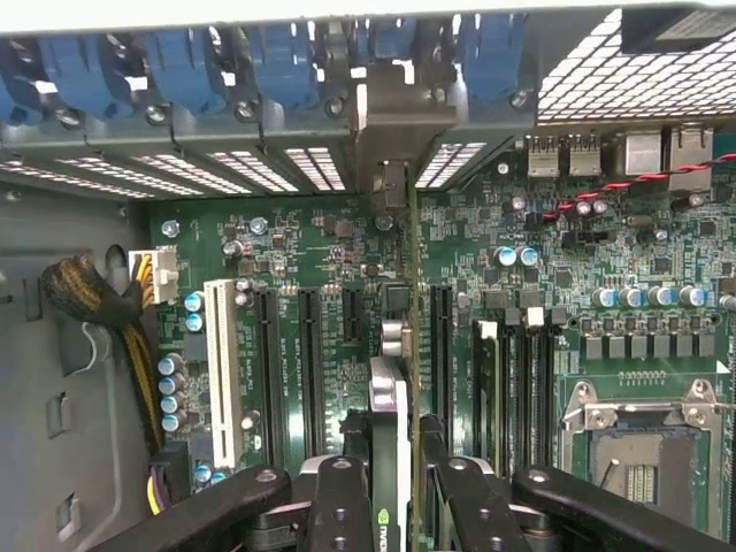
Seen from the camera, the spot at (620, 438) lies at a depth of 213 mm.
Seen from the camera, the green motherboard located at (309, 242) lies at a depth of 212 mm.
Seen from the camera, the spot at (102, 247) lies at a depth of 187 mm.
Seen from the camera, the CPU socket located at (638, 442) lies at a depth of 213 mm.
